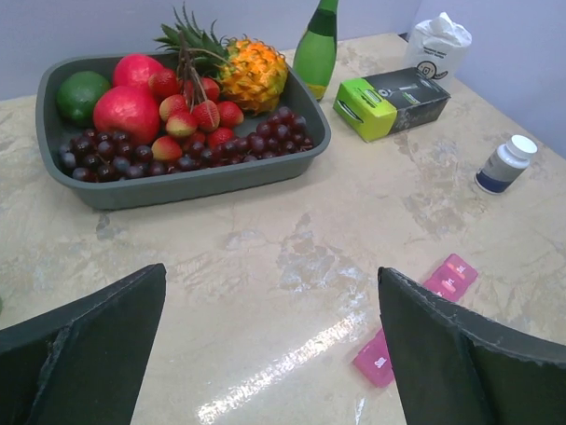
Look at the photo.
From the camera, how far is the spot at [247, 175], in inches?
Roughly 17.9 inches.
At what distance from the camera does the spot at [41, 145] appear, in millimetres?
Roughly 399 millimetres.
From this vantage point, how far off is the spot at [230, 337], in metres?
Roughly 0.366 metres.
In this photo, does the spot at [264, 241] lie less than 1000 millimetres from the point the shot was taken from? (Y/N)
Y.
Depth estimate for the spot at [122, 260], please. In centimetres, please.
Roughly 39.9 centimetres.
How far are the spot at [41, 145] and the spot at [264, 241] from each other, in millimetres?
Roughly 268 millimetres.
